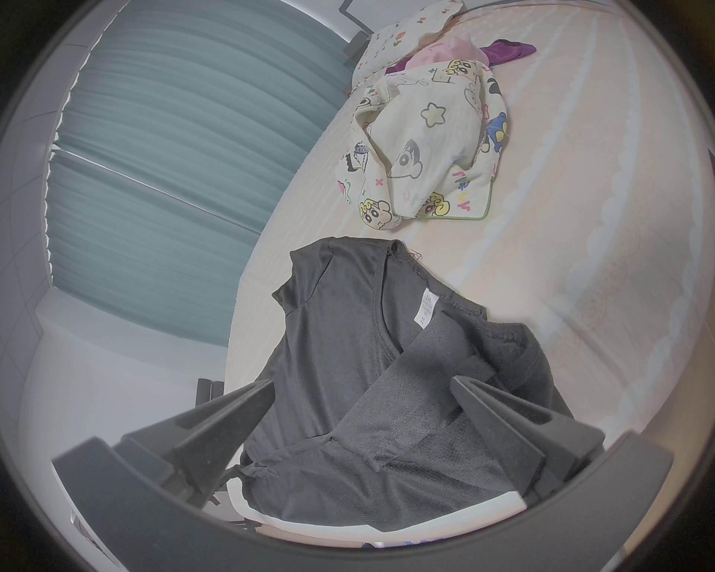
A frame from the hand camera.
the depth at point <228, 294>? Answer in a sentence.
From the viewpoint of this photo, point <228, 294> is 180.5 cm away.
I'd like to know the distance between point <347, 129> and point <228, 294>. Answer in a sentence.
A straight line from point <347, 129> to point <228, 294> would be 192.4 cm long.
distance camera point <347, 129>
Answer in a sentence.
Along the camera's viewing axis, point <347, 129> is 55.7 cm out.
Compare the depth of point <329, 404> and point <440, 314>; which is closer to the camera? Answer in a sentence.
In the depth comparison of point <329, 404> and point <440, 314>, the closer one is point <440, 314>.
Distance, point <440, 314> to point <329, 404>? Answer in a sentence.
A straight line from point <440, 314> to point <329, 404> would be 16.4 cm long.
